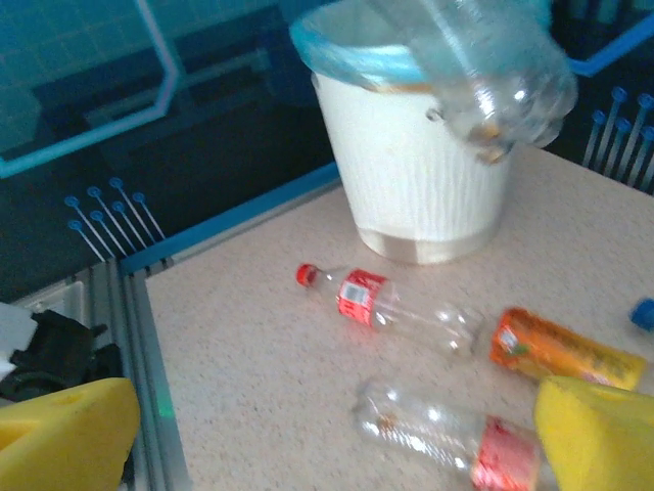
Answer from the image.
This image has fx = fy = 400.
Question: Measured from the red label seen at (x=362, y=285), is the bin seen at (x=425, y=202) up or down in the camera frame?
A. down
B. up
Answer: B

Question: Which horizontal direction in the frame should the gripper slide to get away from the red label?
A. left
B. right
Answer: A

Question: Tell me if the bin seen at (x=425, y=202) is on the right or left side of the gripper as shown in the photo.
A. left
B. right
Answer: B

